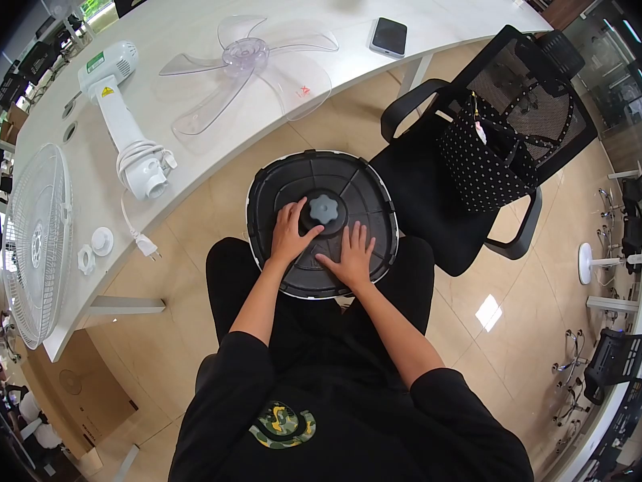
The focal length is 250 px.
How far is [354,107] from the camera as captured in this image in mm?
1262

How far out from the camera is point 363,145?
3.955 ft

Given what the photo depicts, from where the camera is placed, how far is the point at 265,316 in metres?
0.44

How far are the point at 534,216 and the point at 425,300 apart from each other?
0.47 metres

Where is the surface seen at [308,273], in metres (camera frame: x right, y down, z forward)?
(-0.032, 0.080, 0.606)

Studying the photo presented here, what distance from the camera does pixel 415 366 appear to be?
36.3cm

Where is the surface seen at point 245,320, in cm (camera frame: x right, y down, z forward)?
(-13.6, 14.0, 40.9)

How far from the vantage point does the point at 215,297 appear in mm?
576

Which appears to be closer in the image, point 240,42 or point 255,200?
point 240,42

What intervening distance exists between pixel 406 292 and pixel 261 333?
1.330 ft

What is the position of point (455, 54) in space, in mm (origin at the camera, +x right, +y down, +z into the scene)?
(1014, -1444, 1274)

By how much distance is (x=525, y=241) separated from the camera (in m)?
0.55

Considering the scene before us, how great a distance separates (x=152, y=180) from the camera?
284 mm

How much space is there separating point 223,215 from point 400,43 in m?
1.02

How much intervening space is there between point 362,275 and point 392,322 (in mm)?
160

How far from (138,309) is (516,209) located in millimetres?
2451

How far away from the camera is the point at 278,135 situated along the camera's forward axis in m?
1.22

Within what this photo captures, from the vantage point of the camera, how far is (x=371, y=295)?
1.716 ft

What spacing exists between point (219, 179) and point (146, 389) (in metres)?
1.29

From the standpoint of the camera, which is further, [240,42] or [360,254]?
[360,254]
